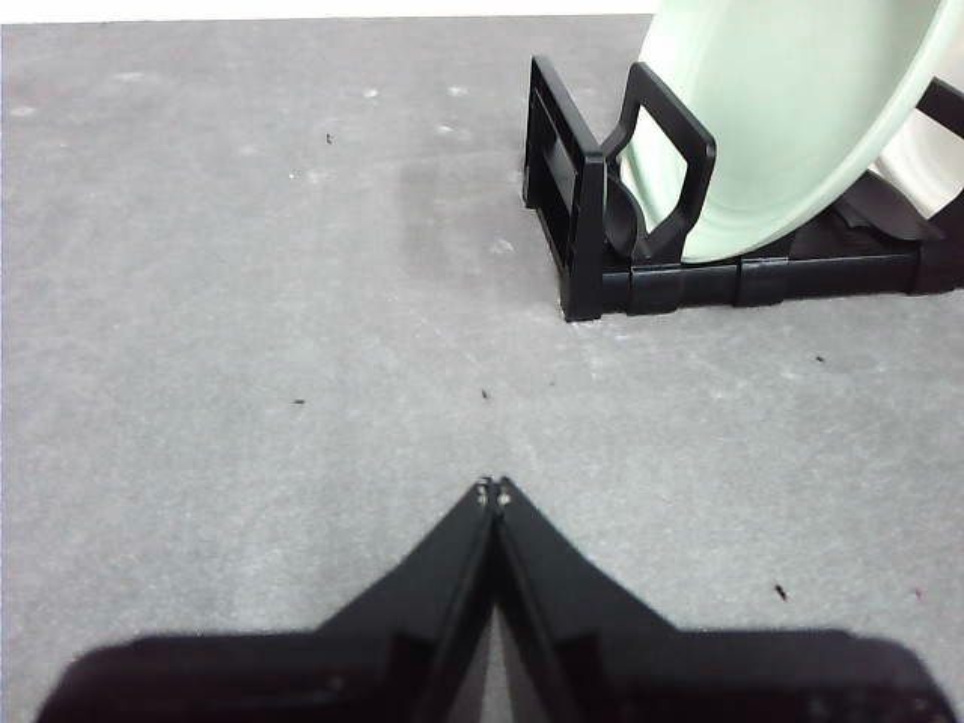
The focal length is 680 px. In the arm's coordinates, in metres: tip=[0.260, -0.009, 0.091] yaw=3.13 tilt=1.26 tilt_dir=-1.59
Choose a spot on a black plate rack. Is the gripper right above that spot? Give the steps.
Black plate rack: pixel (868, 244)
Going straight down, the gripper lands at: (486, 710)
Gap right in the picture ≈ 0.185 m
Gap up in the picture ≈ 0.211 m
Picture right, in the arm's axes = (cos(yaw), sin(yaw)) = (cos(3.13), sin(3.13)) = (-1.000, 0.012)
Picture up, in the arm's axes = (-sin(yaw), cos(yaw)) = (-0.012, -1.000)
Move = gap right × picture right + gap up × picture up = 0.185 × (-1.000, 0.012) + 0.211 × (-0.012, -1.000) = (-0.188, -0.209) m
Goal = tip + move = (0.260, -0.009) + (-0.188, -0.209) = (0.072, -0.218) m
Distance to move = √((-0.188)² + (-0.209)²) = 0.281 m
Lined up (within 0.02 m)? 0.281 ≥ 0.02, so no
